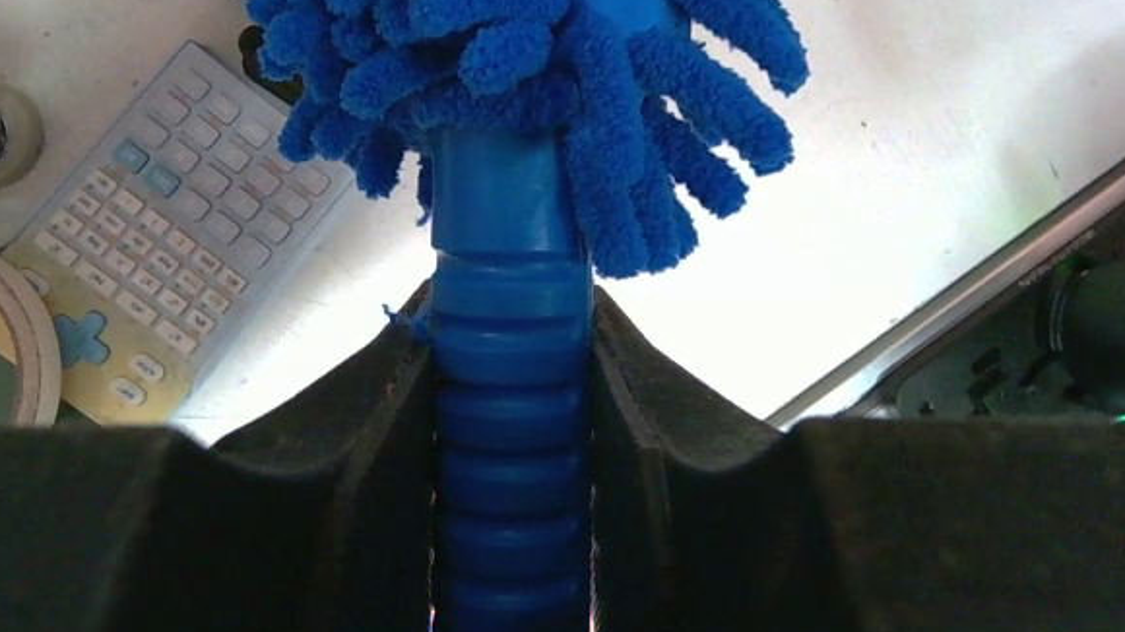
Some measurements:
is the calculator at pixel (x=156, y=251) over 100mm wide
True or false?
false
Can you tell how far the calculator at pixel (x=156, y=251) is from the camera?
256mm
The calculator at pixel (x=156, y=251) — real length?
111mm
